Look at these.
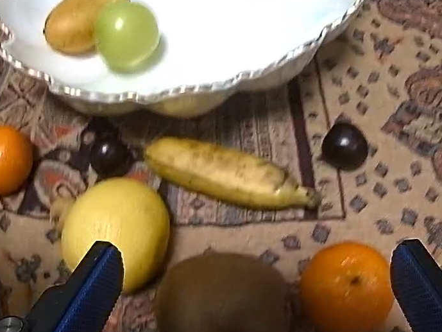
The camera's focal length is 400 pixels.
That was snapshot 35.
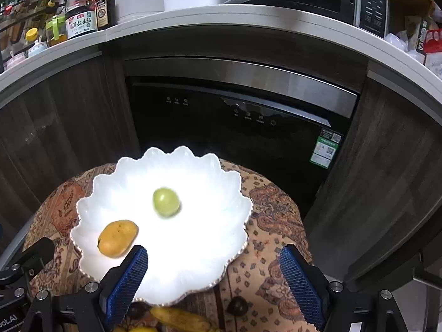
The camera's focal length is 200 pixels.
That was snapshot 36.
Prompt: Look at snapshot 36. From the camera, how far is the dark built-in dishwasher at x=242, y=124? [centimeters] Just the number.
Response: 40.8

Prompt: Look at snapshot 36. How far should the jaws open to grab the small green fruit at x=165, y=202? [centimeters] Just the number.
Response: 4.4

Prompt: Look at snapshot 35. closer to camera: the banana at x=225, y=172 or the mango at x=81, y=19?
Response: banana

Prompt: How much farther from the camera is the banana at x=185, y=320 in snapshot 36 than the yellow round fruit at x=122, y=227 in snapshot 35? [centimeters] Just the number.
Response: 3.7

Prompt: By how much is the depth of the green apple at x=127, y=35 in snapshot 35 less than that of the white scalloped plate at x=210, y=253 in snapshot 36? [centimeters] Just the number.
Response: 4.2

